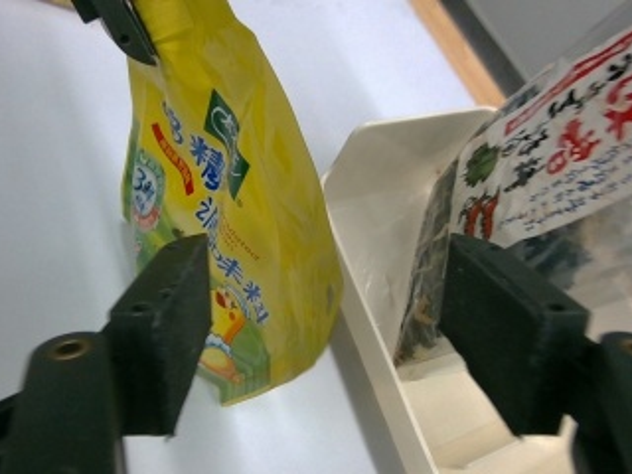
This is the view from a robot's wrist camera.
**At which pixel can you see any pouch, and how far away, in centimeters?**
column 220, row 198, 15.0 cm

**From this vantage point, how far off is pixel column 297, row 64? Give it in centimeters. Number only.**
39.4

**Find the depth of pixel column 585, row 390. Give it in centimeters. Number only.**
7.0

